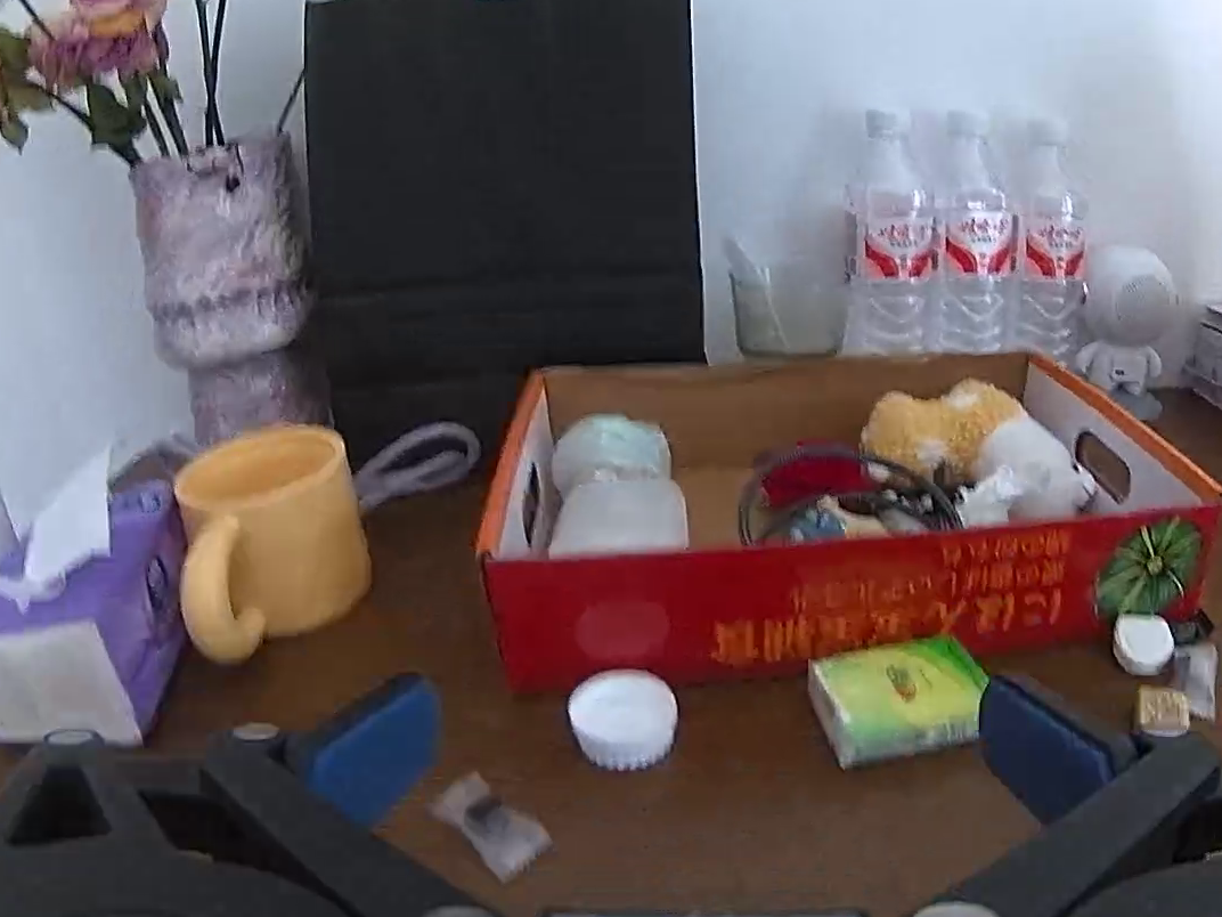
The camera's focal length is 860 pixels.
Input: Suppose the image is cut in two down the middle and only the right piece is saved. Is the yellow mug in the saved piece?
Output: No
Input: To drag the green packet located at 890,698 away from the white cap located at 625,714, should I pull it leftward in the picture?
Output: No
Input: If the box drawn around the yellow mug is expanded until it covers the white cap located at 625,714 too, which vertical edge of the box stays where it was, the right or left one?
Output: Left
